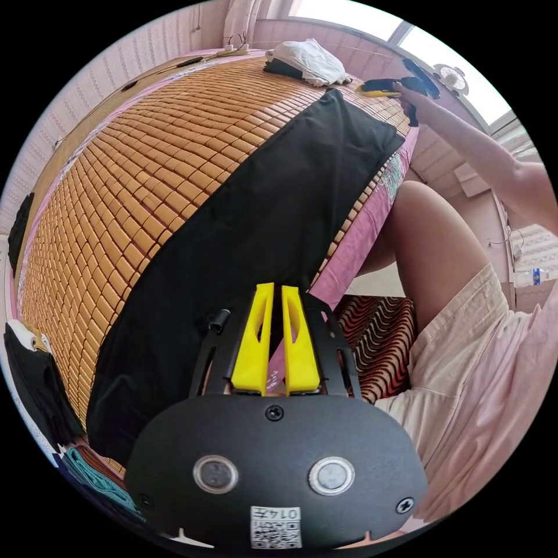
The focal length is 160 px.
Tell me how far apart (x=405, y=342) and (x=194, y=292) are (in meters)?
0.34

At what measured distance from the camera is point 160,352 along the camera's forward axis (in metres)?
0.16

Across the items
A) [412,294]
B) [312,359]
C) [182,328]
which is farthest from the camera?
[412,294]

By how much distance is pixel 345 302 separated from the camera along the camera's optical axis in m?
0.43

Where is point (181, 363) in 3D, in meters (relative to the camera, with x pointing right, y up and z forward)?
(-0.125, -0.098, 0.167)

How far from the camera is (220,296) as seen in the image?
183 millimetres

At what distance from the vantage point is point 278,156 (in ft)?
0.71

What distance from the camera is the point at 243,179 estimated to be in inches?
8.15

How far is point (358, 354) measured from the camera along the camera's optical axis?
28.3 cm

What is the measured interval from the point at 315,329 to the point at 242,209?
0.597 ft

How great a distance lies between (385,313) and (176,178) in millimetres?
456

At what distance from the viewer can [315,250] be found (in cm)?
21.0

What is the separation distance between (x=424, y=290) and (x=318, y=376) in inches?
11.94

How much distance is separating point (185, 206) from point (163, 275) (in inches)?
4.21

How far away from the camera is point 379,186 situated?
25.8 cm

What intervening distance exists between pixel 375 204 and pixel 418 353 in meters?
0.28

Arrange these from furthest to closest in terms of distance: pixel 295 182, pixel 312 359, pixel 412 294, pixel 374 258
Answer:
pixel 374 258 → pixel 412 294 → pixel 295 182 → pixel 312 359

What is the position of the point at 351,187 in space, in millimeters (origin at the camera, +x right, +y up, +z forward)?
(119, 164, 233)

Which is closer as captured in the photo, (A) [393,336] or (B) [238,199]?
(B) [238,199]

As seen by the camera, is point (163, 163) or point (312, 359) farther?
point (163, 163)

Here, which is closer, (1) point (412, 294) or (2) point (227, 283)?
(2) point (227, 283)

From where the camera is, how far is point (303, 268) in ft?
0.67

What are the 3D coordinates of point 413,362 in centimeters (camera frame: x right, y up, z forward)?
(23.7, -14.0, 21.4)
